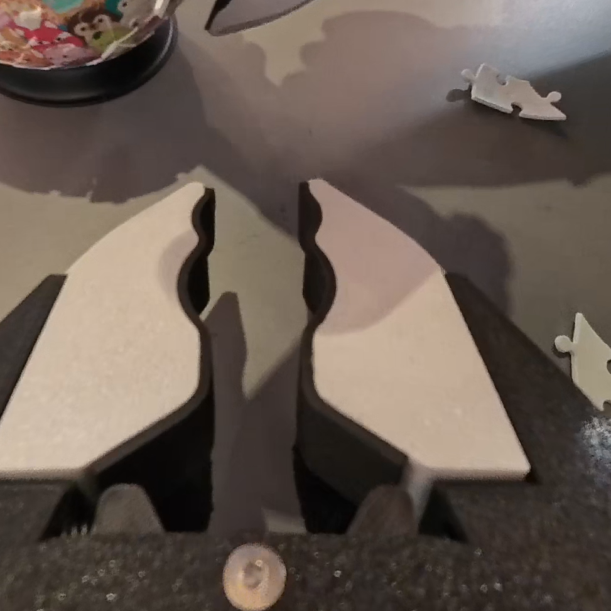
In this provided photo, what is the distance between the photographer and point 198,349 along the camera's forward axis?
79 mm

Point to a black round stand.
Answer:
[77,73]

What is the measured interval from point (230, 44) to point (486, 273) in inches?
5.82

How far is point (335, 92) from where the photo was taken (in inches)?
8.41

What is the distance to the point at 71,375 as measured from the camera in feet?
0.243

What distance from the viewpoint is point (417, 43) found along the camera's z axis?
23.1 cm

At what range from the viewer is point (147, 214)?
0.107 meters

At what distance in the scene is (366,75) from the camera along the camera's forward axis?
22.0 cm

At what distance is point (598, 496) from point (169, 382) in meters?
0.056

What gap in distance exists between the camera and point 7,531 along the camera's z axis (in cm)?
5.8

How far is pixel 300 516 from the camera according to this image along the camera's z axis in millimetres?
158

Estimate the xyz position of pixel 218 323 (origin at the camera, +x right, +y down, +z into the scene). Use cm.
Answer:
(-3.1, 0.5, 17.2)

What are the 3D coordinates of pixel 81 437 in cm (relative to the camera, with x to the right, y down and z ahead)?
(-3.0, 1.7, 6.7)

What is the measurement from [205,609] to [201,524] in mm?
109
